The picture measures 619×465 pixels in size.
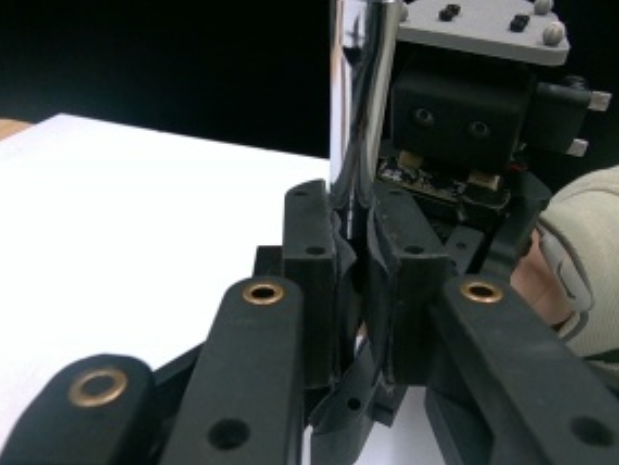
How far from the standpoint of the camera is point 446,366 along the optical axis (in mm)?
80

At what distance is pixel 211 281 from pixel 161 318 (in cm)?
4.6

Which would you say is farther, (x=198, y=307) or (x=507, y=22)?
(x=198, y=307)

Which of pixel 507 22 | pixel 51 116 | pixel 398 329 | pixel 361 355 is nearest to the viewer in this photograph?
pixel 398 329

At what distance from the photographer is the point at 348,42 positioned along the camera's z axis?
0.082 m

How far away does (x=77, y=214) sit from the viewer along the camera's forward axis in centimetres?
37.2

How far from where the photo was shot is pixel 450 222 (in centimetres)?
17.0

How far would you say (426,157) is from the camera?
180mm

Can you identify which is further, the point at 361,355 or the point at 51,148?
the point at 51,148

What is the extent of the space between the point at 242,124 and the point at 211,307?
742mm

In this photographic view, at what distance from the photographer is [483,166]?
0.554ft

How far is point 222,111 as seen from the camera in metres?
0.989

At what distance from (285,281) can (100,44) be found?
3.771ft

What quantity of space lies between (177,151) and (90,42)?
744mm

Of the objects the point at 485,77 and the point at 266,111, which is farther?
the point at 266,111

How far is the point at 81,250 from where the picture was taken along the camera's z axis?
0.332 meters

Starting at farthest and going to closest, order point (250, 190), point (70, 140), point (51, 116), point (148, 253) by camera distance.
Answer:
point (51, 116) → point (70, 140) → point (250, 190) → point (148, 253)

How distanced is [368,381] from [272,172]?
37.8 cm

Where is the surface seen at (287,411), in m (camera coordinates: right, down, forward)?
(-0.003, 0.021, 0.055)

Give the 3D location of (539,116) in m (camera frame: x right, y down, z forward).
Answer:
(0.081, -0.041, 0.165)

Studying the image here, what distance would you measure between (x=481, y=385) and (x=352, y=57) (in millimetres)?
57

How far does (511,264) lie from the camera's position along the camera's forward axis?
0.149 m

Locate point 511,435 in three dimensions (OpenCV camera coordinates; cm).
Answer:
(2.4, 2.4, 5.5)
